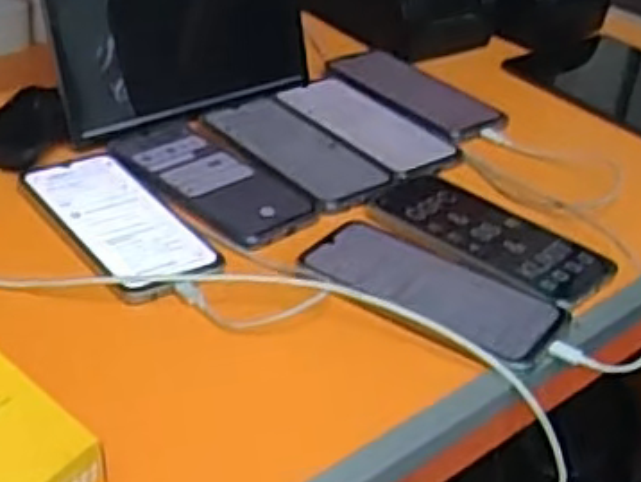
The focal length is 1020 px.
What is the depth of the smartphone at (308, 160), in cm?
82.2
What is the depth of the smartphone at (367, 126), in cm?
86.7
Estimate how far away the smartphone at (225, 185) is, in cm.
76.9
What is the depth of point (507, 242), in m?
0.73
